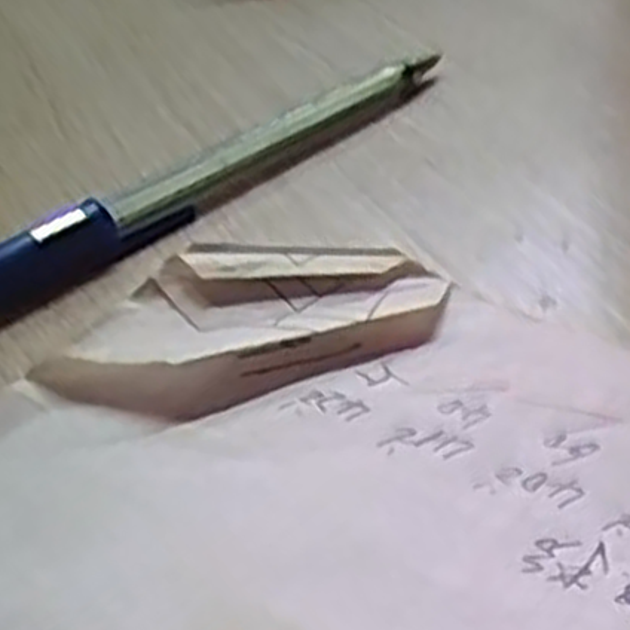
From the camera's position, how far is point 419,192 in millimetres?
273

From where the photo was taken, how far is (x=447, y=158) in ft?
0.94

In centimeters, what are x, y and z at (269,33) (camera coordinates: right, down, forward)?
(-1.2, -8.0, 34.6)

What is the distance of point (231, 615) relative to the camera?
0.549ft

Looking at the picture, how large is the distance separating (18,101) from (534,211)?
0.14 meters

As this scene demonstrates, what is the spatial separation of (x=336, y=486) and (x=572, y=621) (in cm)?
4.5

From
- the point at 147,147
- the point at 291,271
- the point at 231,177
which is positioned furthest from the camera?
the point at 147,147

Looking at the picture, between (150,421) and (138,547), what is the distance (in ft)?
0.10

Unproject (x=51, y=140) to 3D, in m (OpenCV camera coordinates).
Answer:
(-0.064, -0.042, 0.300)

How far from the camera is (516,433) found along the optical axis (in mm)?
200

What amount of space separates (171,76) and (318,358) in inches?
5.45

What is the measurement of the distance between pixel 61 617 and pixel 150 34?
0.21 m

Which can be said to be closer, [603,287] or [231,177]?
[603,287]

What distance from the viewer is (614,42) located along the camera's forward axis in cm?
33.8

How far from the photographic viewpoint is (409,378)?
213mm

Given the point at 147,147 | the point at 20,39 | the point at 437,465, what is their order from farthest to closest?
the point at 20,39 → the point at 147,147 → the point at 437,465

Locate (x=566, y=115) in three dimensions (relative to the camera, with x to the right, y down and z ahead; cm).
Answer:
(6.4, -5.1, 30.1)

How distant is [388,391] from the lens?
0.688 ft

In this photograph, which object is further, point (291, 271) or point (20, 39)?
point (20, 39)

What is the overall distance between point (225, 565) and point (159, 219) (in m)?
0.10

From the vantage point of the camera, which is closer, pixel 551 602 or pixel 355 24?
pixel 551 602

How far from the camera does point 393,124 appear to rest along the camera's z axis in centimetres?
29.9

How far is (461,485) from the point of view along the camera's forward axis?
190 millimetres
